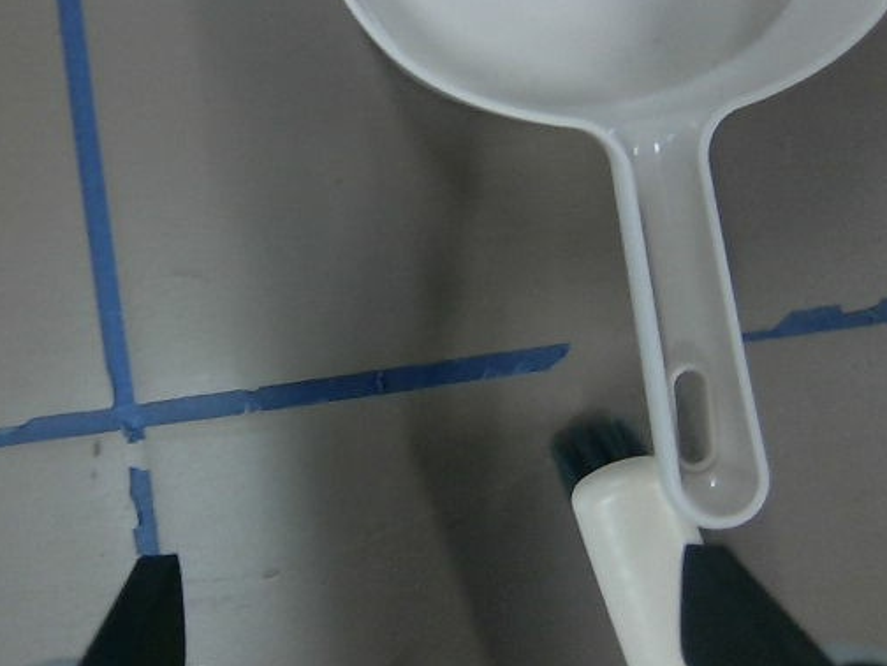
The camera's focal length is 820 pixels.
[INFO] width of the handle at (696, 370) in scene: 3.0 centimetres
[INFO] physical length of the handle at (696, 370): 12.6 centimetres
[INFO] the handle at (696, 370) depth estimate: 26.0 centimetres
